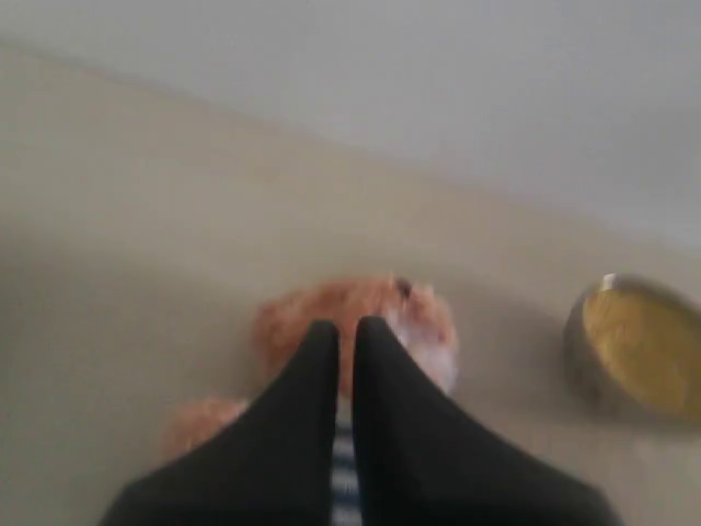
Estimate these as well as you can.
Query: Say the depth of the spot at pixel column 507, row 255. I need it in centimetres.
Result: Approximately 56.5 cm.
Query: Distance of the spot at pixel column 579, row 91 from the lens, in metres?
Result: Its depth is about 0.492 m.
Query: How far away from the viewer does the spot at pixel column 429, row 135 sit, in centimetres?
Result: About 55.6 cm.
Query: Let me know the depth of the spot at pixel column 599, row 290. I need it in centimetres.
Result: Estimated at 47.1 cm.
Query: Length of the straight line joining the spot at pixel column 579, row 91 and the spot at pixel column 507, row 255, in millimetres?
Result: About 173 mm apart.
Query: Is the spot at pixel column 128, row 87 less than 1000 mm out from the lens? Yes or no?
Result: Yes
